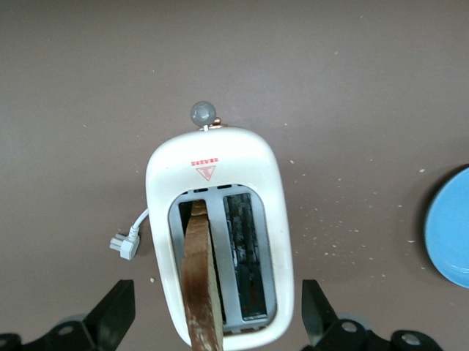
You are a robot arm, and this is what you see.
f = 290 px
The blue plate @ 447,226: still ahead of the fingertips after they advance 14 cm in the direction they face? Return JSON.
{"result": true}
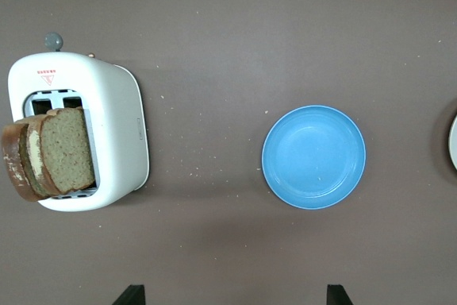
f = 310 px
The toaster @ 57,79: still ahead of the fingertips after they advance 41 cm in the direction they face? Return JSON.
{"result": false}
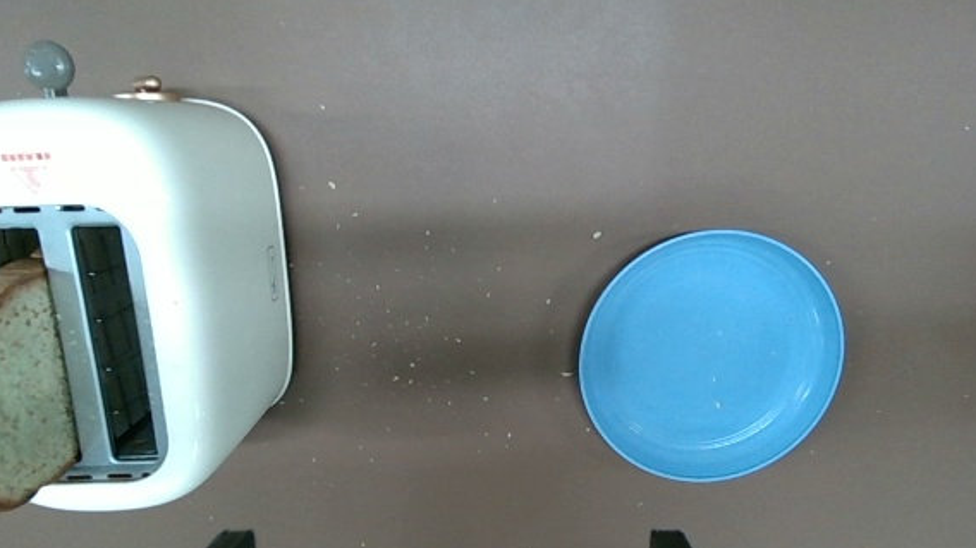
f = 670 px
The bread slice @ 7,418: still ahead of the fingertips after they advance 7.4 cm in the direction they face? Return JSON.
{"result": true}
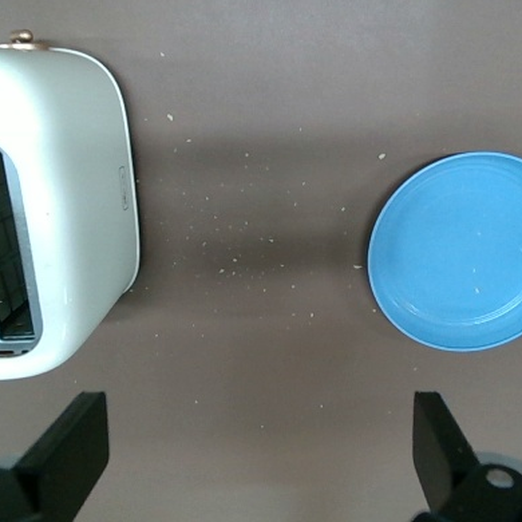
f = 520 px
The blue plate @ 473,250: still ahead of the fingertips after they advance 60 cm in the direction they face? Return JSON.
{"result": false}
